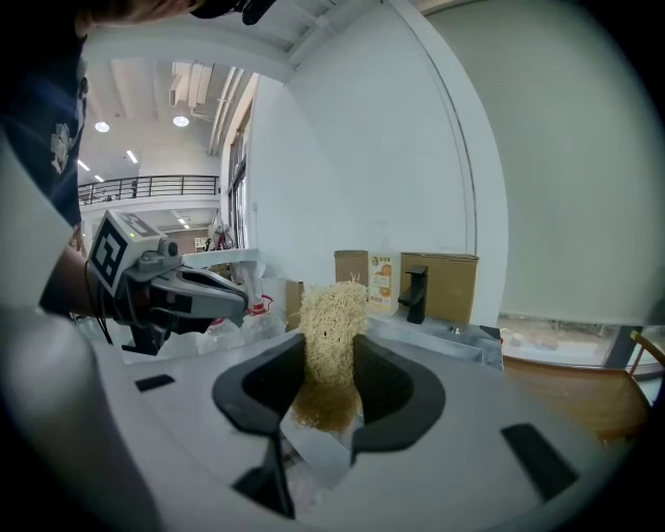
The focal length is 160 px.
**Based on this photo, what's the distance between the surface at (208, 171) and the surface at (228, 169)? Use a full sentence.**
The direct distance between the surface at (208, 171) and the surface at (228, 169) works out to 2.8 feet.

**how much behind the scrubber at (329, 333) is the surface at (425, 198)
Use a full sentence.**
With the scrubber at (329, 333) set to zero depth, the surface at (425, 198) sits at 1.3 feet.

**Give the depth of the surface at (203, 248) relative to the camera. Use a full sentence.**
The surface at (203, 248) sits 16.1 feet from the camera.

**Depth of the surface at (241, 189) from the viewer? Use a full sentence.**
The distance between the lens and the surface at (241, 189) is 10.5 feet.

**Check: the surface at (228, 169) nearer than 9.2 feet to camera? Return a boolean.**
false

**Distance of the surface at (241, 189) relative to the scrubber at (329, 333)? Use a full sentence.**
Measured point to point, the scrubber at (329, 333) and the surface at (241, 189) are 13.6 feet apart.

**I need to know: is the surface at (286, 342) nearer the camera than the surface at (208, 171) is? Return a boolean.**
true

